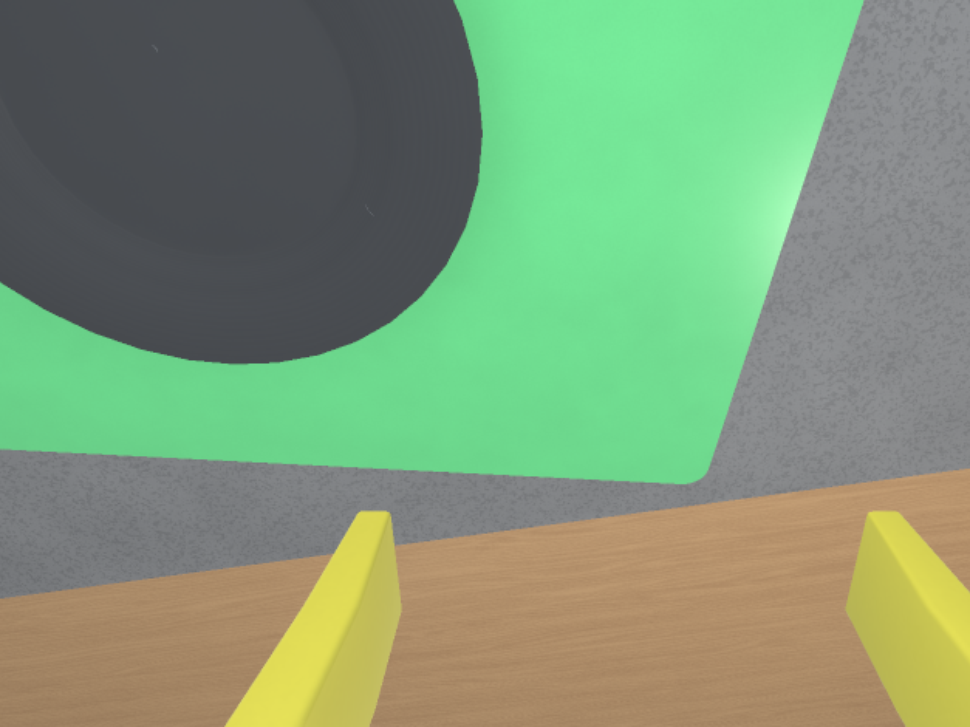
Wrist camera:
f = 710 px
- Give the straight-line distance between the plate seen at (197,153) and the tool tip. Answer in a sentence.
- The plate seen at (197,153) lies roughly 0.204 metres from the fingertips.
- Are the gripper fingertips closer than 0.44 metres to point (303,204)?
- Yes.
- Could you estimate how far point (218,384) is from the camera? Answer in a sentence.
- In this image, the depth of point (218,384) is roughly 0.291 metres.
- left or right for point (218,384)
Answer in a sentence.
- Point (218,384) is positioned to the gripper's left.
